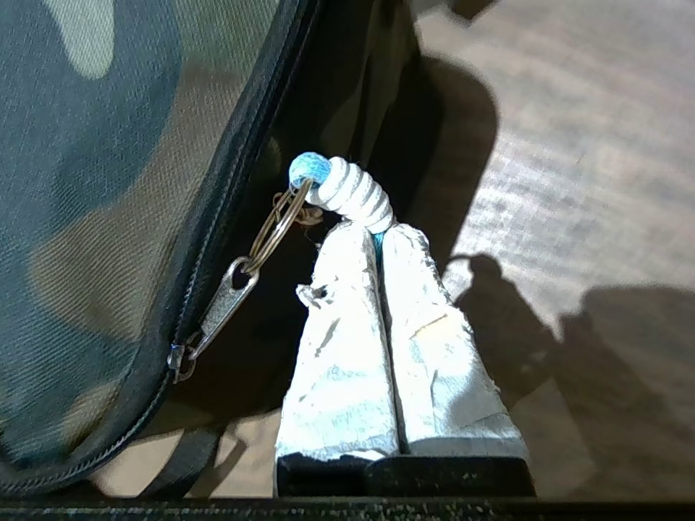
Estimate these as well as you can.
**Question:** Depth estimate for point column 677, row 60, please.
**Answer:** Close to 22.0 cm.

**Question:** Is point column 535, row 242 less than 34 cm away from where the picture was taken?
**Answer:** yes

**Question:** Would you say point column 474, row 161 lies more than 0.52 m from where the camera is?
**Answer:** no

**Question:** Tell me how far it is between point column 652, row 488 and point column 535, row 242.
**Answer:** ~12.7 cm

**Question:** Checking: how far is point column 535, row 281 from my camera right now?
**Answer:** 23.9 cm from the camera.

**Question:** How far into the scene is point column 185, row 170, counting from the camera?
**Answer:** I'd say 11.7 cm.

